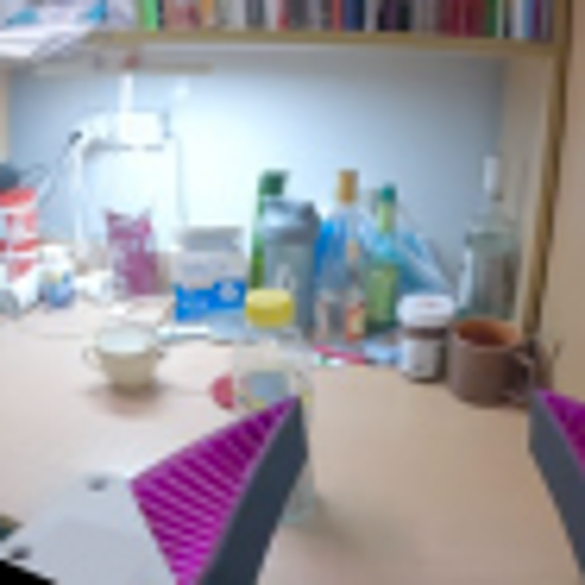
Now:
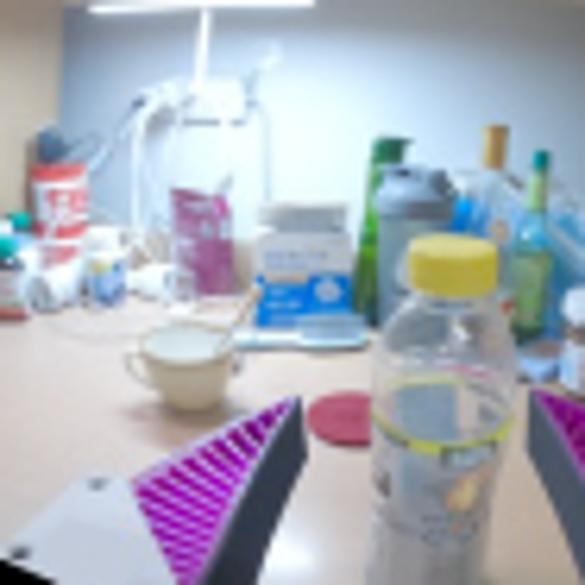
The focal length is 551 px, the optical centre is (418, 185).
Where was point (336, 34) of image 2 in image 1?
[235, 74]
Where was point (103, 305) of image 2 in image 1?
[58, 307]
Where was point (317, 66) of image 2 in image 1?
[220, 101]
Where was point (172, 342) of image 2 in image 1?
[116, 340]
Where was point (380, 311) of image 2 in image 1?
hidden
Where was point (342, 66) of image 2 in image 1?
[241, 101]
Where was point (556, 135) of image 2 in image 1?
[420, 158]
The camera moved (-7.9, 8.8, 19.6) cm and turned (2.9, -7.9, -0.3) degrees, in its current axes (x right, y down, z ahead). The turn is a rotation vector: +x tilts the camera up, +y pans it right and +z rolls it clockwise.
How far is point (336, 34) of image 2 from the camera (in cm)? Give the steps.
Match in image 1: (235, 74)
Lens distortion: too large to triangulate
Estimated depth ≈ 90.4 cm
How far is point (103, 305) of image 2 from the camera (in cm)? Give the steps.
Match in image 1: (58, 307)
Lens distortion: too large to triangulate
Estimated depth ≈ 67.5 cm
